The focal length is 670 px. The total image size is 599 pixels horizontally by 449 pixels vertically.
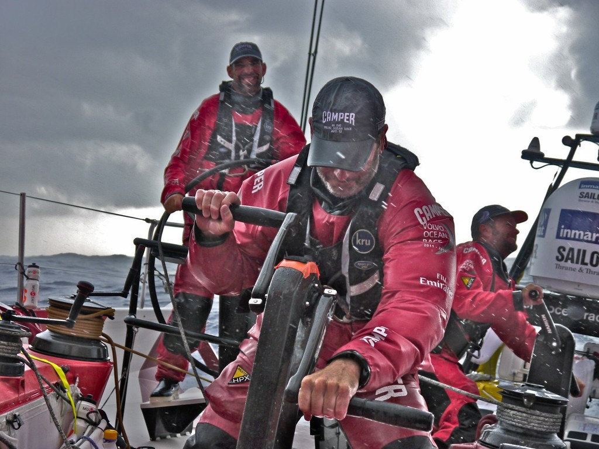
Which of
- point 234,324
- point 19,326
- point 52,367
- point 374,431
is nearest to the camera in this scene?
point 374,431

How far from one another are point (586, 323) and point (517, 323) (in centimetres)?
51

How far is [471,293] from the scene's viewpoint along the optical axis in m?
3.88

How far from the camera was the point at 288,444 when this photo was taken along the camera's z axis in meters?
1.39

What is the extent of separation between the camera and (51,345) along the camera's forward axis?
2.57 m

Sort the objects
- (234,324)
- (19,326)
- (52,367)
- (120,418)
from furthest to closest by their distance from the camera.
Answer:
(234,324)
(120,418)
(52,367)
(19,326)

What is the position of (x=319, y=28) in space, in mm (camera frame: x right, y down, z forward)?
(116, -1154, 3975)

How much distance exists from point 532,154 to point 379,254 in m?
3.41

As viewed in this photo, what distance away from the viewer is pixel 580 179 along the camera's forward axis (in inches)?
175

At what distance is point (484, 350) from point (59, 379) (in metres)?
3.23

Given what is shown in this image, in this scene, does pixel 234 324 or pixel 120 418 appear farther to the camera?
pixel 234 324

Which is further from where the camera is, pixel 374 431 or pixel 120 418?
pixel 120 418

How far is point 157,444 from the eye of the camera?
11.1 ft

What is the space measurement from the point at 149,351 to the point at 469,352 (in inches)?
84.8

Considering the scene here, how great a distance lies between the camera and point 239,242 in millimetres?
2074

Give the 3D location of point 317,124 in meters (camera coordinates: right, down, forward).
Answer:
(0.05, -0.27, 1.80)

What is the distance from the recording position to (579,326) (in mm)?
4254

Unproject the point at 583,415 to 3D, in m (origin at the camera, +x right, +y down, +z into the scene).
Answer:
(1.66, 1.12, 3.93)

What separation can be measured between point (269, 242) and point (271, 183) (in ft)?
0.63

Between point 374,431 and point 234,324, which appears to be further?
point 234,324

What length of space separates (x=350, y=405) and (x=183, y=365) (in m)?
2.65

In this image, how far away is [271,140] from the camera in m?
3.69

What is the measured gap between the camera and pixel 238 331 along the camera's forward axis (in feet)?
10.9
